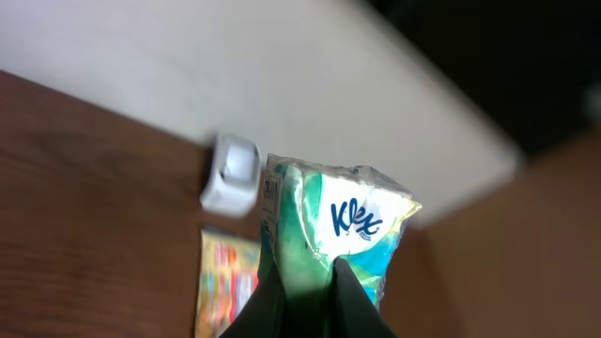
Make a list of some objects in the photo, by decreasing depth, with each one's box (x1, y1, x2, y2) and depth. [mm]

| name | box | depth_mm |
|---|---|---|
| colorful snack packet | [195, 230, 260, 338] | 461 |
| colorful snack packet | [259, 154, 422, 332] | 80 |

